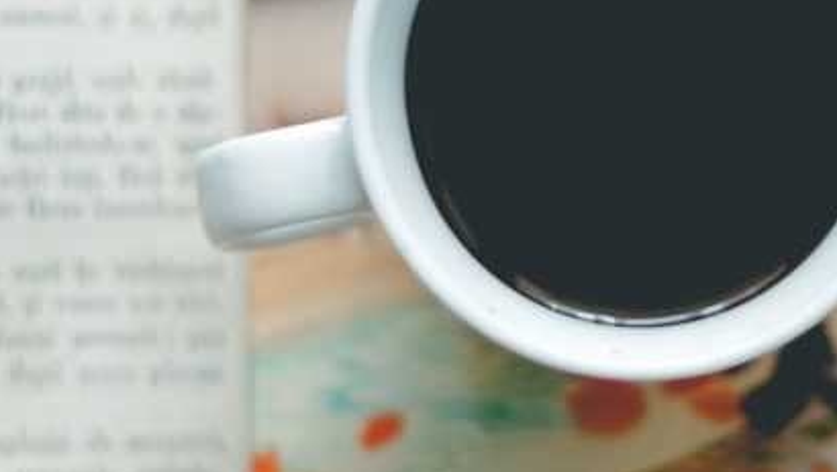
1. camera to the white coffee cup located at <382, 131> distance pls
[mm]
It's 420 millimetres away.
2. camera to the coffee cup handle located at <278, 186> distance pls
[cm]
41.2 centimetres or so.
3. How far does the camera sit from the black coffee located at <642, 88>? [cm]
44.0 centimetres.
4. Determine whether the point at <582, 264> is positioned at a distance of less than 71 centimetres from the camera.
Yes
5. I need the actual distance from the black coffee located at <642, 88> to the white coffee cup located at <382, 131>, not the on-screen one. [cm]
About 4.0 centimetres.
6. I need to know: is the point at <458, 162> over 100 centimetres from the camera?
No
